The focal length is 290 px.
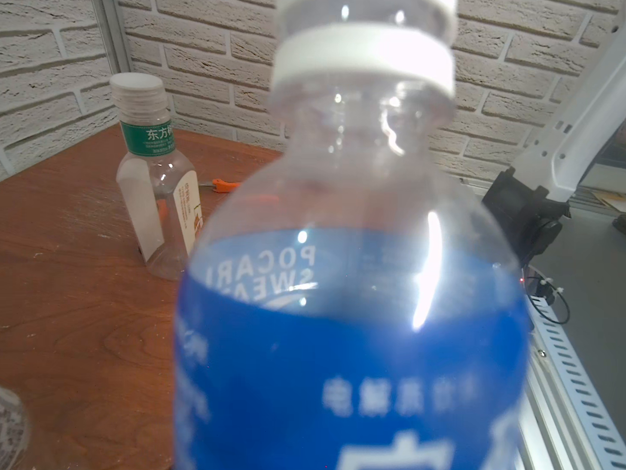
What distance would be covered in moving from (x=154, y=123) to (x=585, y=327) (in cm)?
58.0

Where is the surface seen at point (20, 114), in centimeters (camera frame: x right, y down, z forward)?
(-48.9, -19.0, 53.4)

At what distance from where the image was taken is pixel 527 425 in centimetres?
27.8

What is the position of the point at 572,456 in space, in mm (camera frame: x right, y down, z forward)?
(255, 203, 258)

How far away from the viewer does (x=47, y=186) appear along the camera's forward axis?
1.602ft

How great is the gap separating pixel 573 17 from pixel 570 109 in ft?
1.159

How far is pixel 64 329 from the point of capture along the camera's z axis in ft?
1.027

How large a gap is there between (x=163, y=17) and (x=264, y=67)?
0.707ft

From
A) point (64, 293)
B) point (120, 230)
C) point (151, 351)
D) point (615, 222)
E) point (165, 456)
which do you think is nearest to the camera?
point (165, 456)

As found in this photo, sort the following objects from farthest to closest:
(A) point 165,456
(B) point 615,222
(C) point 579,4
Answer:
(B) point 615,222, (C) point 579,4, (A) point 165,456

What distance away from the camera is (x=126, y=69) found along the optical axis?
68.6 centimetres

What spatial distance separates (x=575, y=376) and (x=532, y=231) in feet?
0.565

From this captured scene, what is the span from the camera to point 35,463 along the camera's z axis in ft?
0.761

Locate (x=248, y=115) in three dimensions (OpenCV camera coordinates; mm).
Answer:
(-148, -261, 699)

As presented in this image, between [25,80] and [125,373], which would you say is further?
[25,80]

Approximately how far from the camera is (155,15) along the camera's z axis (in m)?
0.625

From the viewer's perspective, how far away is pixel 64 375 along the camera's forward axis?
280 millimetres

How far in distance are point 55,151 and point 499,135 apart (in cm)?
90.1

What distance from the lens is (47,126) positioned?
1.895 ft

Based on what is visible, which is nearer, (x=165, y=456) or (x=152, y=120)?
(x=165, y=456)

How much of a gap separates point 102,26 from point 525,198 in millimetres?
832

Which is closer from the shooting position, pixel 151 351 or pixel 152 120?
pixel 152 120

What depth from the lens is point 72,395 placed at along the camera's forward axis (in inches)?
10.57
